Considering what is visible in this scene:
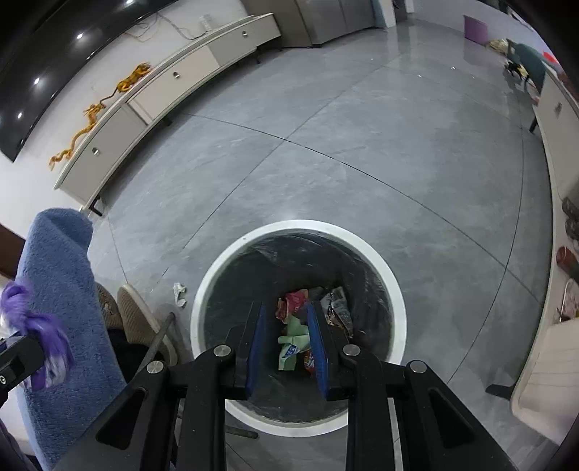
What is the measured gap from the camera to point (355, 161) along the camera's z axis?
0.61 meters

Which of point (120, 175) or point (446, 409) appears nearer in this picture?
point (446, 409)

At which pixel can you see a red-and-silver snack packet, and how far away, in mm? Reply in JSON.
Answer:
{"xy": [338, 308], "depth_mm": 343}

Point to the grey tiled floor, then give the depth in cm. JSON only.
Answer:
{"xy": [325, 144], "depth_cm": 67.1}

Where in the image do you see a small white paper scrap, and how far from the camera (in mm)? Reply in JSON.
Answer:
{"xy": [177, 292], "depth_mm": 614}

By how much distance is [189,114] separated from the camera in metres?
1.12

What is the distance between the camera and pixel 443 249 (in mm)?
448

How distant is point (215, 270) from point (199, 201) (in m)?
0.55

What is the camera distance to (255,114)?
34.36 inches

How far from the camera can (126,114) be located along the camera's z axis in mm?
828

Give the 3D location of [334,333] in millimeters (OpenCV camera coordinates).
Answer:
(23, 38, 97)

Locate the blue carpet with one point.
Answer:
(61, 290)

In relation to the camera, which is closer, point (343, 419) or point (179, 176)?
point (343, 419)

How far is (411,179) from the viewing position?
1.768 ft

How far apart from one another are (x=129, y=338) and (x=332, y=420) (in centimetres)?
55.6

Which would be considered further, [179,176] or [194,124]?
[194,124]

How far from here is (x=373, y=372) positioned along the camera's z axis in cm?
6.7

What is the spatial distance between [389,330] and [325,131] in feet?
2.33

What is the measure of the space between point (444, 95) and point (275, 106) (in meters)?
0.81

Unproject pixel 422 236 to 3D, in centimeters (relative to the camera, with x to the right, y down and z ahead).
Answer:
(33.9, -4.1, 47.6)

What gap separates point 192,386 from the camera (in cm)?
5.8
